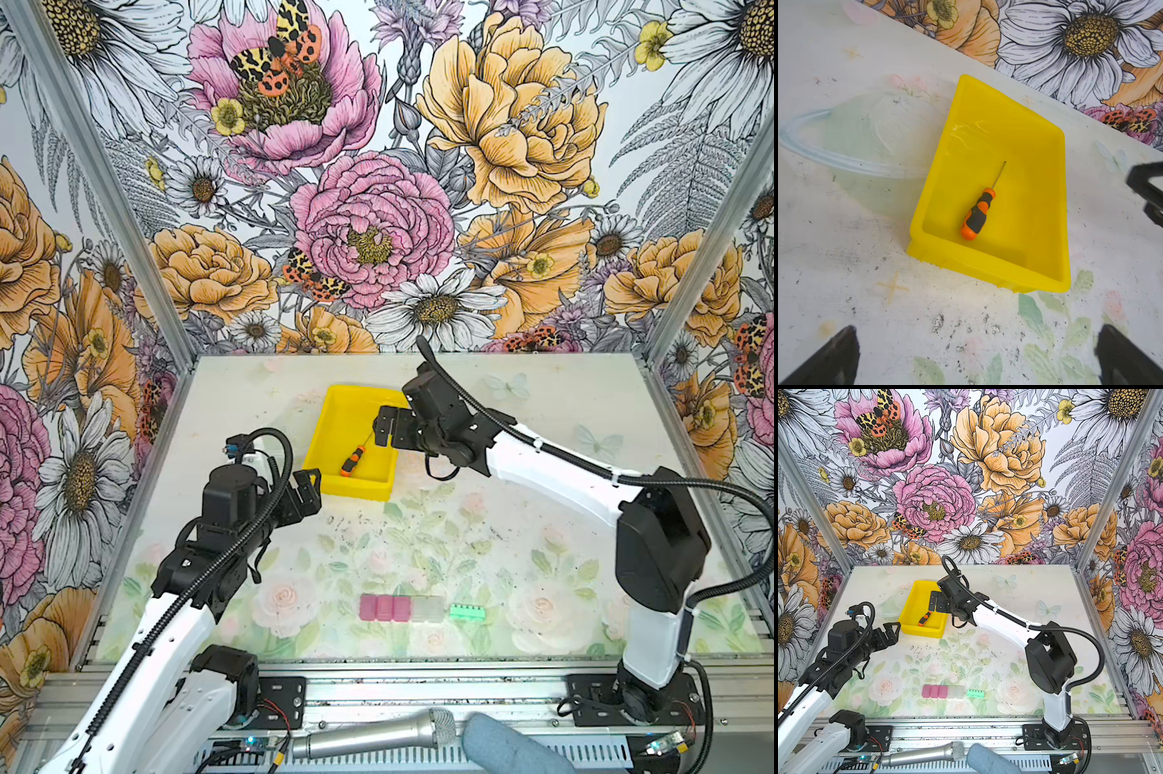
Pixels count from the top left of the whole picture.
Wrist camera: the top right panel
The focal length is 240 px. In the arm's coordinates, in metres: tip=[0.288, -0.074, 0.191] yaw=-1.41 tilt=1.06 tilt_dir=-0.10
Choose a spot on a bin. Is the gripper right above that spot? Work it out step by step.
Bin: pixel (1028, 203)
Going straight down, the gripper lands at: (899, 353)
Offset right in the image ≈ 0.167 m
Offset up in the image ≈ 0.192 m
Image right, in the arm's axes = (cos(yaw), sin(yaw)) = (cos(-1.41), sin(-1.41)) = (0.160, -0.987)
Image up, in the arm's axes = (-sin(yaw), cos(yaw)) = (0.987, 0.160)
Move = offset right · image right + offset up · image up = 0.167 · (0.160, -0.987) + 0.192 · (0.987, 0.160) = (0.216, -0.134) m
New position = tip + move = (0.288, -0.074) + (0.216, -0.134) = (0.504, -0.208) m
Length of the move = √(0.216² + (-0.134)²) = 0.254 m
Lined up (within 0.02 m)? 0.254 ≥ 0.02, so no
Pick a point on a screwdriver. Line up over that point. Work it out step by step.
Screwdriver: pixel (977, 215)
Going straight down, the gripper lands at: (899, 353)
Offset right in the image ≈ 0.069 m
Offset up in the image ≈ 0.142 m
Image right, in the arm's axes = (cos(yaw), sin(yaw)) = (cos(-1.41), sin(-1.41)) = (0.160, -0.987)
Image up, in the arm's axes = (-sin(yaw), cos(yaw)) = (0.987, 0.160)
Move = offset right · image right + offset up · image up = 0.069 · (0.160, -0.987) + 0.142 · (0.987, 0.160) = (0.151, -0.045) m
New position = tip + move = (0.288, -0.074) + (0.151, -0.045) = (0.439, -0.119) m
Length of the move = √(0.151² + (-0.045)²) = 0.158 m
Lined up before moving (within 0.02 m)? 0.158 ≥ 0.02, so no
